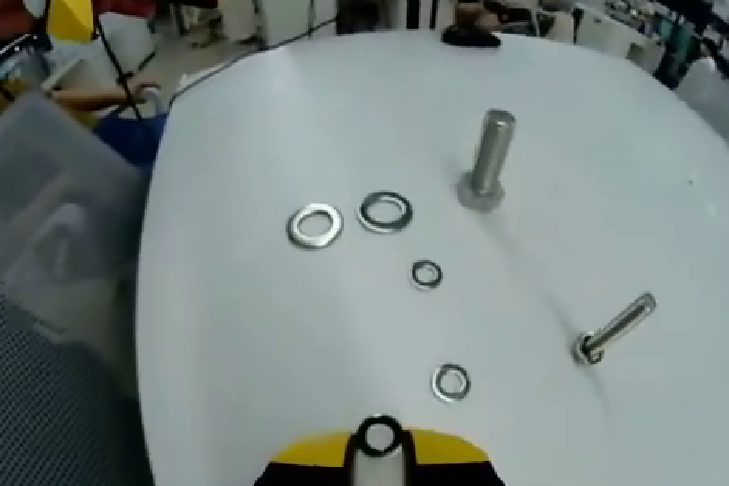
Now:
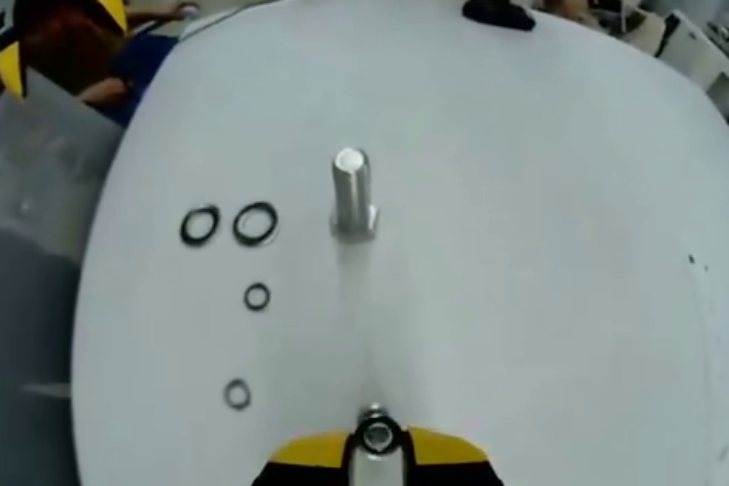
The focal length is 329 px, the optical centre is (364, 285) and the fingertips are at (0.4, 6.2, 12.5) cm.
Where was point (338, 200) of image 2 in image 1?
[478, 166]
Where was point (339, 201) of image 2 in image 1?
[480, 167]
